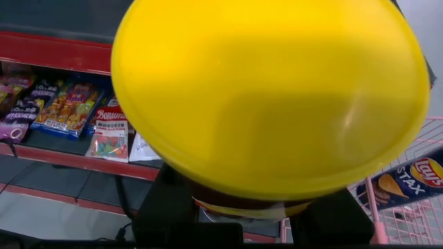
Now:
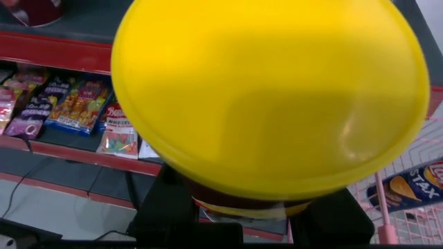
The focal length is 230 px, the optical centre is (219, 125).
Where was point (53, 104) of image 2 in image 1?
[40, 107]
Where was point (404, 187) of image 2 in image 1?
[392, 184]
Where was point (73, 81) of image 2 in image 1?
[61, 84]
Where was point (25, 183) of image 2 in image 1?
[9, 190]
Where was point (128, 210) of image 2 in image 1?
[118, 216]
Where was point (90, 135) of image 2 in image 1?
[78, 139]
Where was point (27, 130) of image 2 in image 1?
[12, 134]
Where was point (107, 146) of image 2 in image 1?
[96, 149]
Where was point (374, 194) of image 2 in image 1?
[363, 192]
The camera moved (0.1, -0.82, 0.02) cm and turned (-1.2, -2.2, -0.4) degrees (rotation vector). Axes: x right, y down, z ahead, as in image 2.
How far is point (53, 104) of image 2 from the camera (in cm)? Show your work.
In image 1: (40, 107)
Lens distortion: small
Without the rotation = (40, 107) rotated by (1.2, 2.2, 0.4) degrees = (54, 102)
Disparity in y = 102 - 104 = -2 px, too small to triangulate
Depth ≈ 76.2 cm
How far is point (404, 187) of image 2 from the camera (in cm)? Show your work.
In image 1: (392, 184)
Lens distortion: small
Without the rotation = (392, 184) rotated by (1.2, 2.2, 0.4) degrees = (405, 182)
Disparity in y = 182 - 187 = -5 px, too small to triangulate
Depth ≈ 40.8 cm
